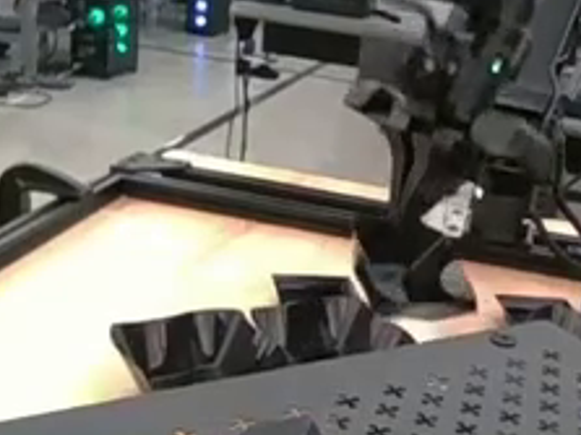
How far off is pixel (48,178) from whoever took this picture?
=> Approximately 785 mm.
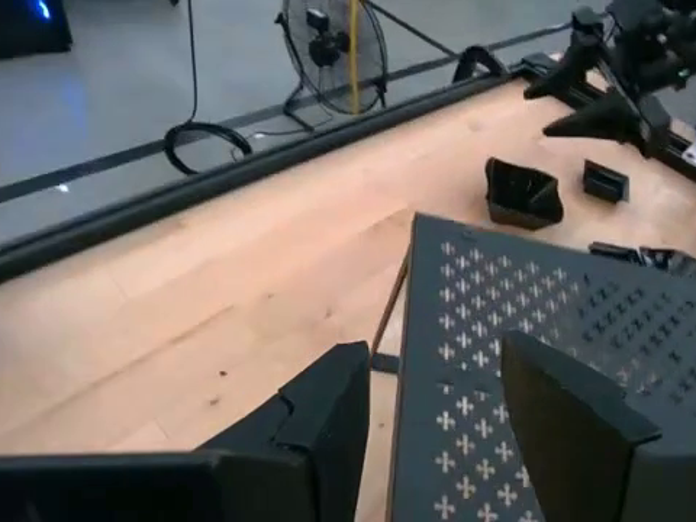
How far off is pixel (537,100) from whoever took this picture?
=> Approximately 733 mm.
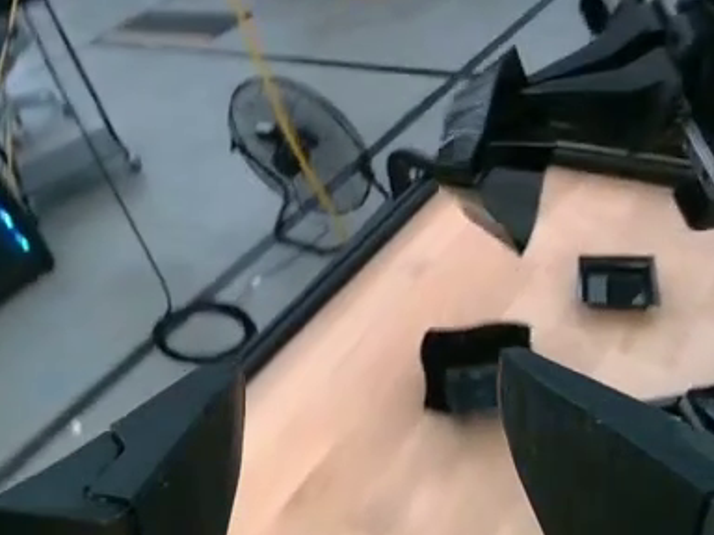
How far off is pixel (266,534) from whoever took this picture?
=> Approximately 445 mm.
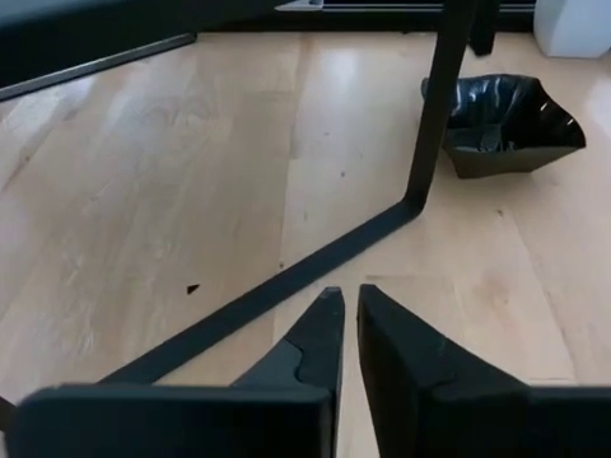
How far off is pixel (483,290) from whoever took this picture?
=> Approximately 213 mm.
